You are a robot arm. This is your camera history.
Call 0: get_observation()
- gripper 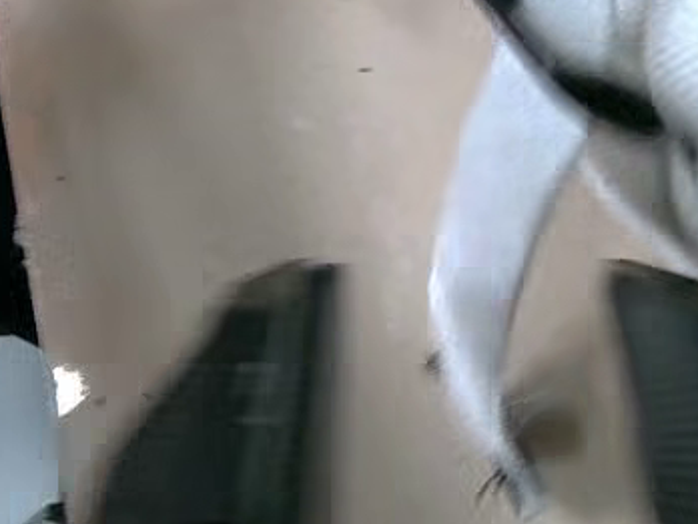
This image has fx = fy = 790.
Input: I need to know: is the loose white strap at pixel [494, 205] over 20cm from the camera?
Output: no
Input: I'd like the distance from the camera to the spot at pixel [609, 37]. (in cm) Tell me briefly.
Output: 7.9cm or so.
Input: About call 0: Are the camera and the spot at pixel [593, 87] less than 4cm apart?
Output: no
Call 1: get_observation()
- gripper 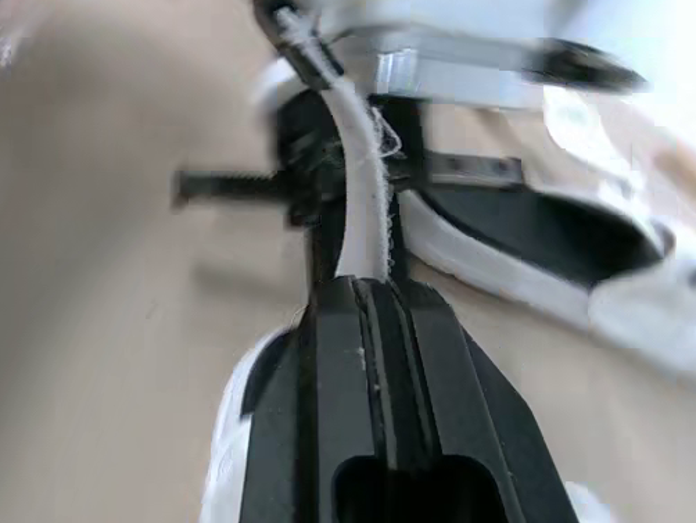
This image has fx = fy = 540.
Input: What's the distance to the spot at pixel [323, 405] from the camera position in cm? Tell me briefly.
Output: Somewhere near 6.1cm.
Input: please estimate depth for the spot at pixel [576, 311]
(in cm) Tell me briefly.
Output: About 27.1cm.
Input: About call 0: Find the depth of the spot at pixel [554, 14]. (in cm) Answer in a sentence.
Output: The camera is 8.4cm from the spot at pixel [554, 14].
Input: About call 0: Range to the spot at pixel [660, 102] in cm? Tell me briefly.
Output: Roughly 7.5cm from the viewpoint.
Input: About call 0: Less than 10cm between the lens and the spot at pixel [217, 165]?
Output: no
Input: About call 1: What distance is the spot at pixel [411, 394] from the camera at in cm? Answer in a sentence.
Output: The camera is 6.5cm from the spot at pixel [411, 394].
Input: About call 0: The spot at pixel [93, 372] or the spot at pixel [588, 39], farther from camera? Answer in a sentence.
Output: My answer is the spot at pixel [93, 372].
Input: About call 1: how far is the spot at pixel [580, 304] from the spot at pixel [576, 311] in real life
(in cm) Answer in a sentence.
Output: I'd say 0.5cm.
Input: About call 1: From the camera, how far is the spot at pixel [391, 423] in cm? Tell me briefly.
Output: Close to 6.1cm.
